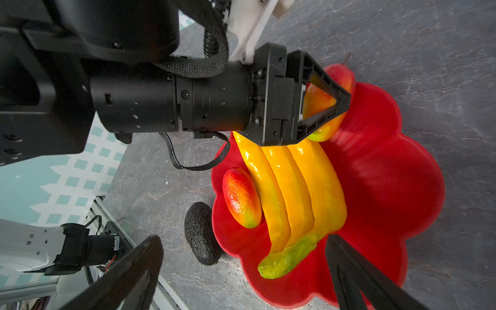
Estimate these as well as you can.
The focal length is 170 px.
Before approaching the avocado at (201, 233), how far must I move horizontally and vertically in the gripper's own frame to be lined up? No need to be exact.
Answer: Shift 6 centimeters left and 14 centimeters down.
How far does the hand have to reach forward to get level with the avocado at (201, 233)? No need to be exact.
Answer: About 12 centimeters along the axis.
